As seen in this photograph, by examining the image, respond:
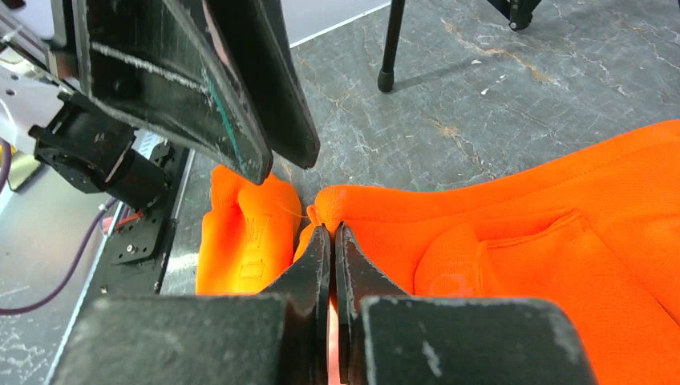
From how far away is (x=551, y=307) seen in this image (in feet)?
0.113

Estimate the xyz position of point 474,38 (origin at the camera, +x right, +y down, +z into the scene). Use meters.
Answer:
(0.154, -0.175, 0.389)

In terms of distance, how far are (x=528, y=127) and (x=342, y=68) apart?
25.1 cm

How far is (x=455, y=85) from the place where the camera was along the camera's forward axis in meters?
0.364

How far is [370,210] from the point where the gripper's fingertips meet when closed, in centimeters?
3.5

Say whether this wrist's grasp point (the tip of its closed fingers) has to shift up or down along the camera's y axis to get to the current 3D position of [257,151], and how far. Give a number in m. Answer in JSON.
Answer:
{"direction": "up", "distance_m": 0.031}

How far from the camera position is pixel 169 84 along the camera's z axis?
0.132 meters

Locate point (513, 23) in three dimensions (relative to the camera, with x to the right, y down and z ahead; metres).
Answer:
(0.181, -0.175, 0.355)

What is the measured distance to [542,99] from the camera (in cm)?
31.3

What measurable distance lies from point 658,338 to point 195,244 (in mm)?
395

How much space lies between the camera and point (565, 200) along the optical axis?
23.1 centimetres

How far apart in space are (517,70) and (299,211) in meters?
0.258

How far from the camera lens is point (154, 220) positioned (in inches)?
17.02

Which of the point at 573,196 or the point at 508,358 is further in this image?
the point at 573,196

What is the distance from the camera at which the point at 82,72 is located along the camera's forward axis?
134 millimetres

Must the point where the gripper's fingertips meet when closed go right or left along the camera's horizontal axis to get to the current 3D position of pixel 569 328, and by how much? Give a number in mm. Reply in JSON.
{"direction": "right", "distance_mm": 24}

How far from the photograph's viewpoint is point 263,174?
0.400ft

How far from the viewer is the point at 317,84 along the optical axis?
0.464 metres

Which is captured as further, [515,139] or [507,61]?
[507,61]

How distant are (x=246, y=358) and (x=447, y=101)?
0.365 metres

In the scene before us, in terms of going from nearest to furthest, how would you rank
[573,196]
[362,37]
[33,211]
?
1. [573,196]
2. [362,37]
3. [33,211]

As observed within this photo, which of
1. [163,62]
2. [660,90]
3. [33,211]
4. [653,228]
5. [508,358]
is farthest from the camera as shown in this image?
[33,211]

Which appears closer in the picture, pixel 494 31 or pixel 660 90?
pixel 660 90

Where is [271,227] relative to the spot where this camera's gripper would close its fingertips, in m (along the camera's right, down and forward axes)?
(-0.058, 0.013, 0.162)

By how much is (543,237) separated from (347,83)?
0.297 meters

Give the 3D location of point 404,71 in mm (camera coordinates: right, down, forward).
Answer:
(78, -143, 407)

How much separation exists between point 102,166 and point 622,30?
1.738 ft
